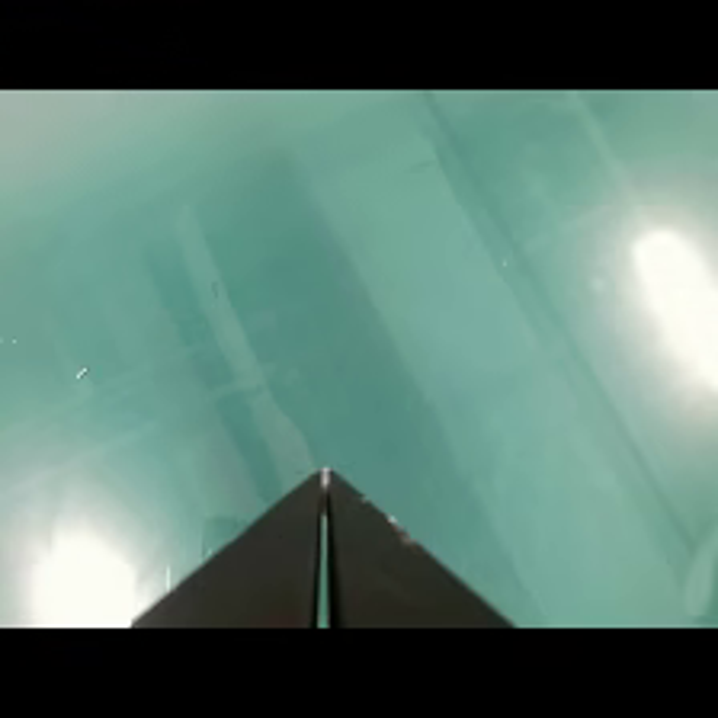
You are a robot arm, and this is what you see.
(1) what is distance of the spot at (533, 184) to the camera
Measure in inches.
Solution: 20.7 inches
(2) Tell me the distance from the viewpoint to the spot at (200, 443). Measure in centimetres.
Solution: 47.4 centimetres
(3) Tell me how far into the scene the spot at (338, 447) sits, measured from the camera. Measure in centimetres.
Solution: 47.5 centimetres
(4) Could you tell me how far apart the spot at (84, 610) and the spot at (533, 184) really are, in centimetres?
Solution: 39.5 centimetres
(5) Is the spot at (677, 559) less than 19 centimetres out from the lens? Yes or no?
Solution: No
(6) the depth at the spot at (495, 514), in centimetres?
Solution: 46.9 centimetres
